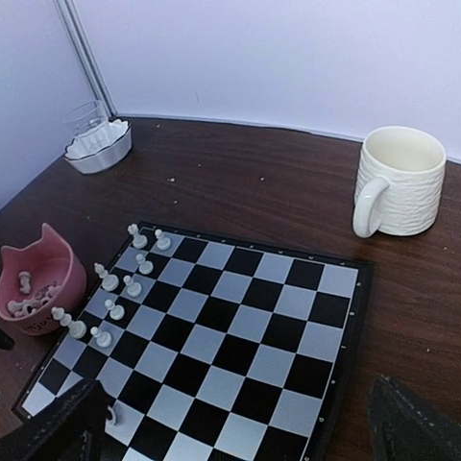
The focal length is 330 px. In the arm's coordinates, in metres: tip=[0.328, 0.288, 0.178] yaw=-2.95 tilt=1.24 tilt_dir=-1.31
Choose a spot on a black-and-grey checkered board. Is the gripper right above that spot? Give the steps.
Black-and-grey checkered board: at (226, 364)
Where the gripper would land: (283, 453)
Offset right in the image ≈ -0.041 m
Offset up in the image ≈ 0.077 m
Image right, in the arm's axes = (cos(yaw), sin(yaw)) = (cos(-2.95), sin(-2.95)) = (-0.982, -0.190)
Image up, in the arm's axes = (-sin(yaw), cos(yaw)) = (0.190, -0.982)
Move = offset right * image right + offset up * image up = -0.041 * (-0.982, -0.190) + 0.077 * (0.190, -0.982) = (0.055, -0.068) m
Target = tip + move = (0.328, 0.288) + (0.055, -0.068) = (0.383, 0.220) m
Distance to move = sqrt(0.055^2 + (-0.068)^2) = 0.087 m
Lined up (within 0.02 m)? 0.087 >= 0.02, so no
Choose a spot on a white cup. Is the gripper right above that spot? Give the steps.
White cup: at (410, 208)
Where the gripper would land: (283, 453)
Offset right in the image ≈ 0.154 m
Offset up in the image ≈ 0.197 m
Image right, in the arm's axes = (cos(yaw), sin(yaw)) = (cos(-2.95), sin(-2.95)) = (-0.982, -0.190)
Image up, in the arm's axes = (-sin(yaw), cos(yaw)) = (0.190, -0.982)
Move = offset right * image right + offset up * image up = 0.154 * (-0.982, -0.190) + 0.197 * (0.190, -0.982) = (-0.114, -0.223) m
Target = tip + move = (0.328, 0.288) + (-0.114, -0.223) = (0.214, 0.065) m
Distance to move = sqrt((-0.114)^2 + (-0.223)^2) = 0.250 m
Lined up (within 0.02 m)? 0.250 >= 0.02, so no
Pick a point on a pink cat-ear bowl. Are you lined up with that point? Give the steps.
Pink cat-ear bowl: at (51, 261)
Where the gripper would land: (283, 453)
Offset right in the image ≈ -0.289 m
Offset up in the image ≈ 0.230 m
Image right, in the arm's axes = (cos(yaw), sin(yaw)) = (cos(-2.95), sin(-2.95)) = (-0.982, -0.190)
Image up, in the arm's axes = (-sin(yaw), cos(yaw)) = (0.190, -0.982)
Move = offset right * image right + offset up * image up = -0.289 * (-0.982, -0.190) + 0.230 * (0.190, -0.982) = (0.327, -0.171) m
Target = tip + move = (0.328, 0.288) + (0.327, -0.171) = (0.655, 0.117) m
Distance to move = sqrt(0.327^2 + (-0.171)^2) = 0.369 m
Lined up (within 0.02 m)? 0.369 >= 0.02, so no
